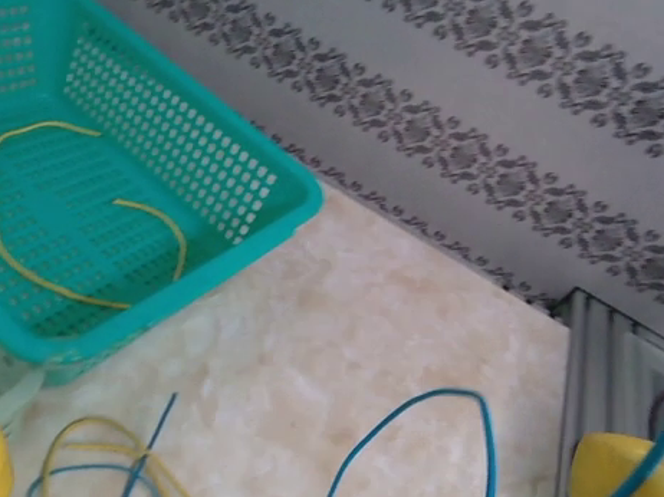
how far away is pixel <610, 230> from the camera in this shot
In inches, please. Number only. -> 24.8
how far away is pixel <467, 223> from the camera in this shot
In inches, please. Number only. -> 27.1
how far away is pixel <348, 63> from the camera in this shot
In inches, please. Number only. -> 25.0
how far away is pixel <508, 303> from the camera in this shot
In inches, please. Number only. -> 24.1
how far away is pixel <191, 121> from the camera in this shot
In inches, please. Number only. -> 19.0
